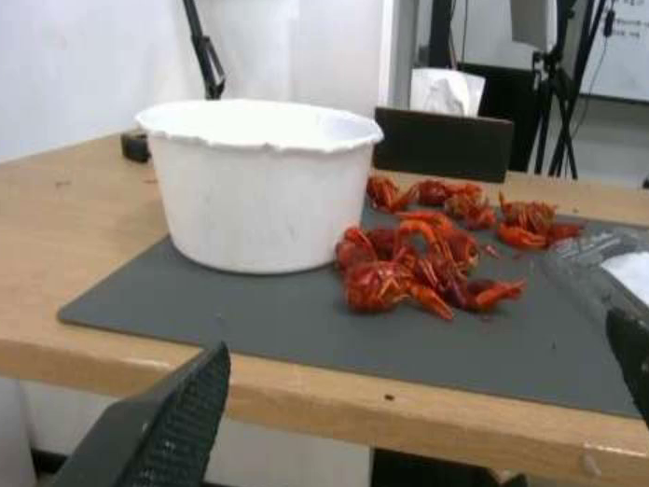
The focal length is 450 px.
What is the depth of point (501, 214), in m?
0.586
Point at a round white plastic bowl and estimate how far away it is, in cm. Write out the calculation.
Position in the image: (261, 178)
Edges: (159, 186), (364, 186)
Size in the image = 364 - 159 = 205 px
Actual size: about 18.7 cm
Depth = focal length * actual size / size in the image = 450 * 18.7 / 205 = 41.0 cm
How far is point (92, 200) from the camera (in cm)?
58.3
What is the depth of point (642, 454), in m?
0.259
